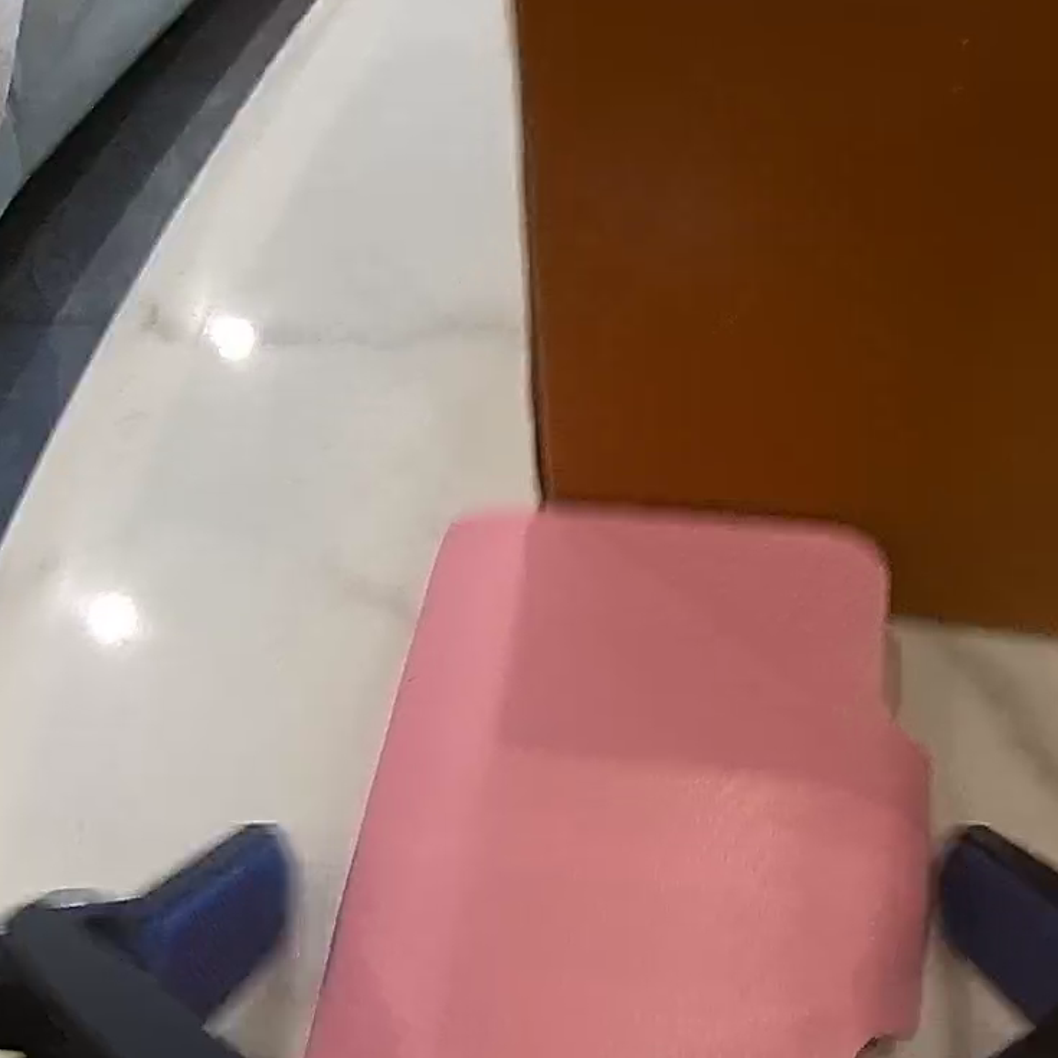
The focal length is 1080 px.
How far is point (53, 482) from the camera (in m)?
0.176
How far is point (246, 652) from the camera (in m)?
0.157
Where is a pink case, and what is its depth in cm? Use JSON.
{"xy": [638, 819], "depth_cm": 12.4}
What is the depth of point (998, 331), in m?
0.114
